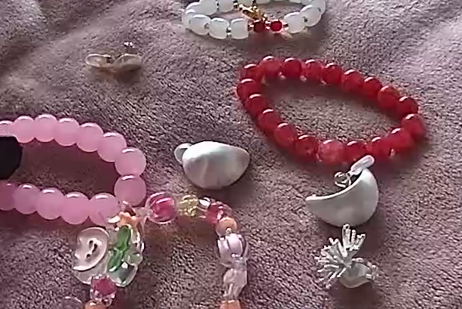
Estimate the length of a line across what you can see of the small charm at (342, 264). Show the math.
Real span ≈ 1.7 cm
Opposite edges: (333, 239), (352, 288)
Span in the image = √((352 - 333)² + (288 - 239)²) = 53 px
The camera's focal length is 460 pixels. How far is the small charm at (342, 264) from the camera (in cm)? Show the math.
Distance from the camera = focal length · real span / span in the image = 460 · 1.7 / 53 = 14.8 cm
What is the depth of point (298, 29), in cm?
21.4
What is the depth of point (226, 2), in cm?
23.4
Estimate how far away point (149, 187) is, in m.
0.171
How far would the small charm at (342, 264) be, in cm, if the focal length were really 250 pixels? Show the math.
Distance from the camera = focal length · real span / span in the image = 250 · 1.7 / 53 = 8.0 cm
